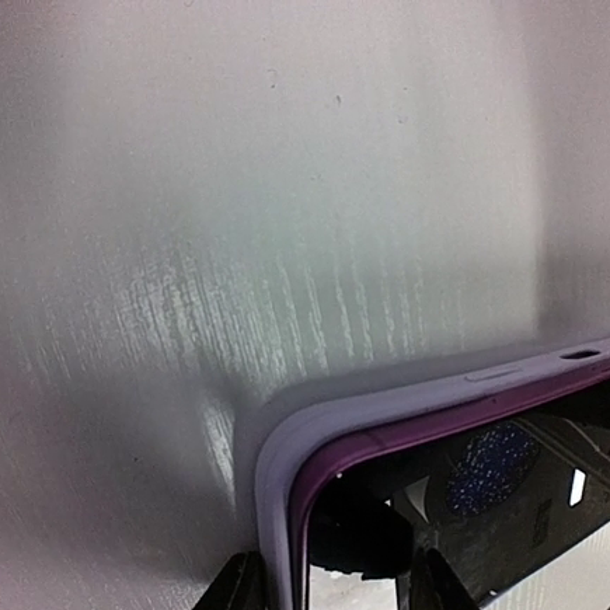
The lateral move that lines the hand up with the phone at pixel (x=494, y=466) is 3.6 centimeters to the right.
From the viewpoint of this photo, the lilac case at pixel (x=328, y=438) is 8.4 centimeters away.
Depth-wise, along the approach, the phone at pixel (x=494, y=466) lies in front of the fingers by 1.7 centimeters.
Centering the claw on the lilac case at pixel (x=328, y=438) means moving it 0.1 centimeters to the left and 3.4 centimeters up.
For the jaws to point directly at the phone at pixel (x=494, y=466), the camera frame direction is up.
